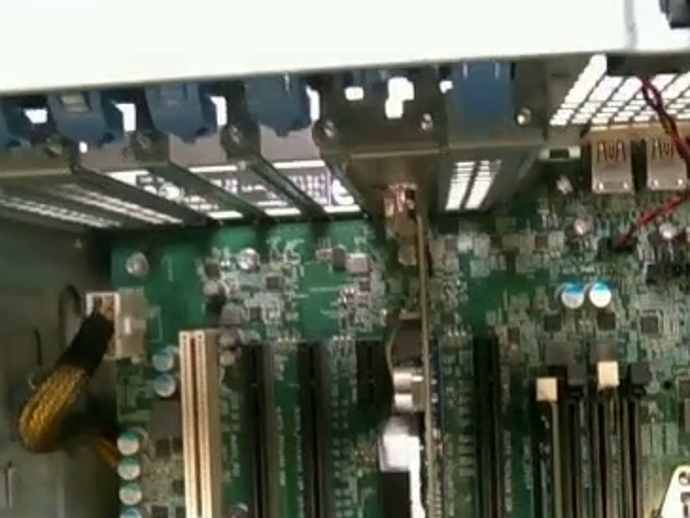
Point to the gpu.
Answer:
(420,390)

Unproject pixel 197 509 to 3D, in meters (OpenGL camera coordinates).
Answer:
(-0.052, -0.088, -0.257)

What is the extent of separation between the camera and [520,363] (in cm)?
26.1

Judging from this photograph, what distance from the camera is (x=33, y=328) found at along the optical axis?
23.9 cm

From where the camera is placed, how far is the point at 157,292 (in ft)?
0.911

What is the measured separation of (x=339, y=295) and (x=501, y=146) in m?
0.123

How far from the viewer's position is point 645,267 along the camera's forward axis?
10.13 inches

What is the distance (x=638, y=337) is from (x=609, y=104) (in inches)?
3.61

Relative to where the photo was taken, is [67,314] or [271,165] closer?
[271,165]

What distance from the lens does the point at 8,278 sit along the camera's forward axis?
0.747 ft

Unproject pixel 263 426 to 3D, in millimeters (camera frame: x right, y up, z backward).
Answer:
(-29, -60, -266)

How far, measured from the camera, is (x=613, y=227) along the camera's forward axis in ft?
0.853

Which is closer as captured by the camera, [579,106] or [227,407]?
[579,106]

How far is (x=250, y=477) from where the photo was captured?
26.9 centimetres

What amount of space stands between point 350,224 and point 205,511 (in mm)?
114

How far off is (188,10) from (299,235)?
0.512ft

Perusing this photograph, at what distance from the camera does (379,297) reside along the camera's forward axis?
0.269 m

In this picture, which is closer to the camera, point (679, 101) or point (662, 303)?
point (679, 101)
